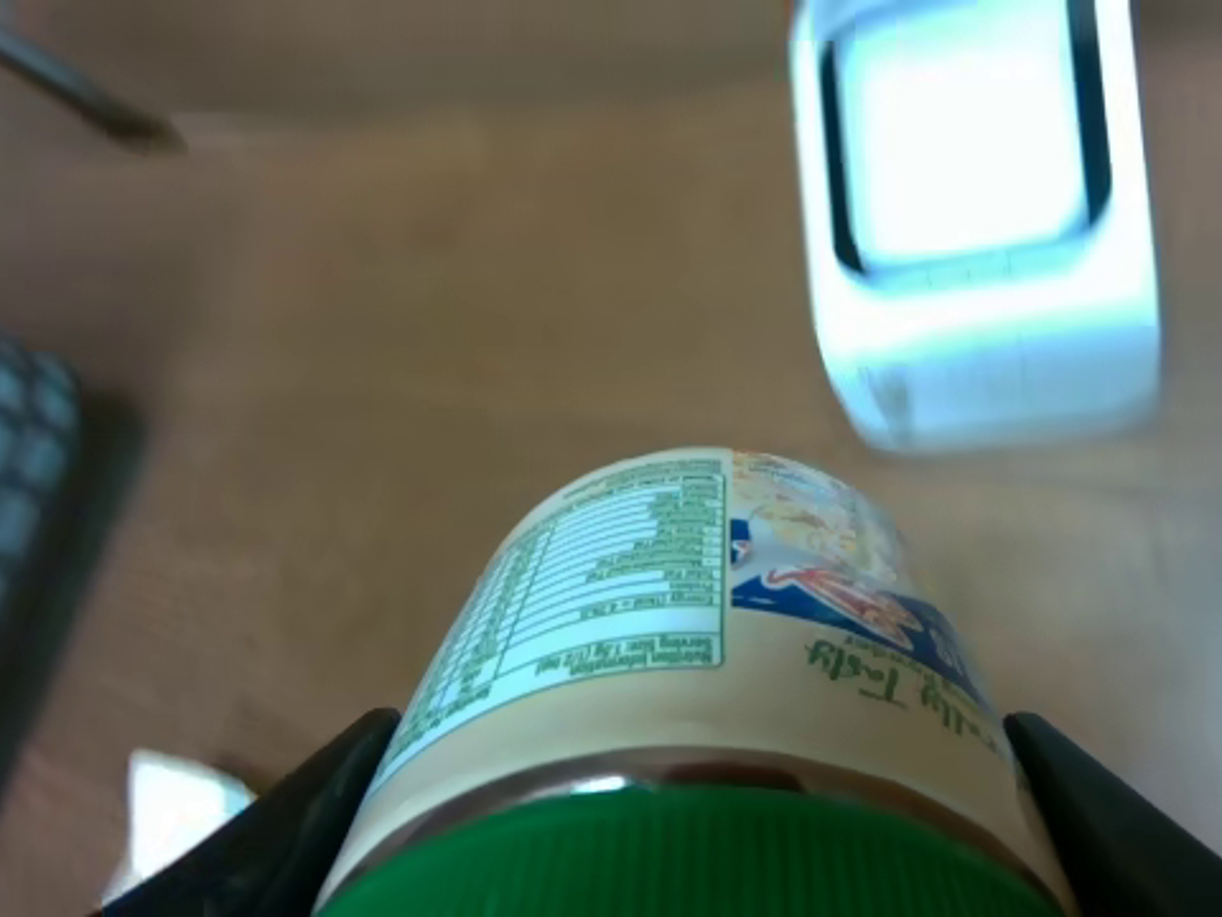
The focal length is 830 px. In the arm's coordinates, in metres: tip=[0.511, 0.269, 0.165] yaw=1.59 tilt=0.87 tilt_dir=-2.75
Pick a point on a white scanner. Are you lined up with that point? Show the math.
White scanner: at (968, 100)
Going straight down, the gripper lands at: (724, 758)
Offset right in the image ≈ 0.031 m
Offset up in the image ≈ 0.162 m
Image right, in the arm's axes = (cos(yaw), sin(yaw)) = (cos(1.59), sin(1.59)) = (-0.019, 1.000)
Image up, in the arm's axes = (-sin(yaw), cos(yaw)) = (-1.000, -0.019)
Move = offset right × image right + offset up × image up = 0.031 × (-0.019, 1.000) + 0.162 × (-1.000, -0.019) = (-0.163, 0.028) m
Target = tip + move = (0.511, 0.269) + (-0.163, 0.028) = (0.348, 0.297) m
Distance to move = √((-0.163)² + 0.028²) = 0.165 m
Lined up (within 0.02 m)? 0.165 ≥ 0.02, so no
